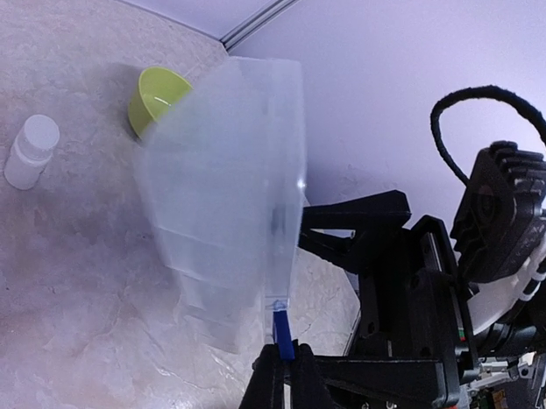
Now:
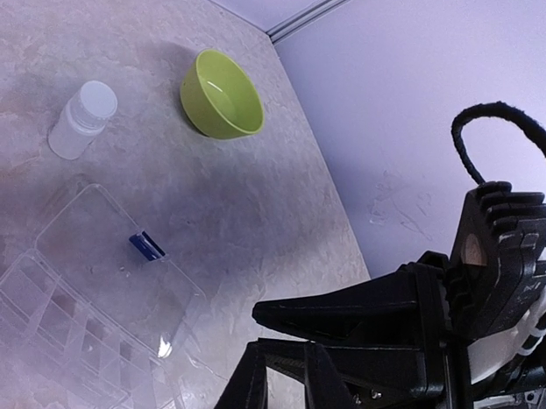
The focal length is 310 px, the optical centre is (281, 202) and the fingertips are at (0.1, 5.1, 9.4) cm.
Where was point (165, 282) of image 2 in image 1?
[125, 296]
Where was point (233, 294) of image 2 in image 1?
[195, 303]
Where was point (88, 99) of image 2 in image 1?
[32, 133]
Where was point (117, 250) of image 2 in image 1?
[76, 269]
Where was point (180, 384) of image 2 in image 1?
[148, 393]
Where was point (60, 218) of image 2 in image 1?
[20, 245]
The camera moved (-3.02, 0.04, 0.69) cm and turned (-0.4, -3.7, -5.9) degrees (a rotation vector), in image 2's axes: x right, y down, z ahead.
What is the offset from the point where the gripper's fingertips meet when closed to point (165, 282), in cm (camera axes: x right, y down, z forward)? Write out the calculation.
Same point in image 1: (125, 296)
Lens distortion: too large to triangulate
Depth ≈ 23.1 cm
Right of the camera ≈ -9.3 cm
Down from the camera ≈ 6.4 cm
From the fingertips = (right, down, depth) − fingertips = (-9.3, 6.4, 23.1) − (0.1, 5.1, 9.4) = (-9.4, 1.3, 13.7) cm
Between the fingers? no
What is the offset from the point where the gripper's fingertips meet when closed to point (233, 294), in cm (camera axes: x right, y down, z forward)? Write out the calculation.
Same point in image 1: (195, 303)
Lens distortion: too large to triangulate
Depth ≈ 29.1 cm
Right of the camera ≈ -4.6 cm
Down from the camera ≈ 8.9 cm
From the fingertips = (right, down, depth) − fingertips = (-4.6, 8.9, 29.1) − (0.1, 5.1, 9.4) = (-4.7, 3.8, 19.7) cm
Between the fingers? no
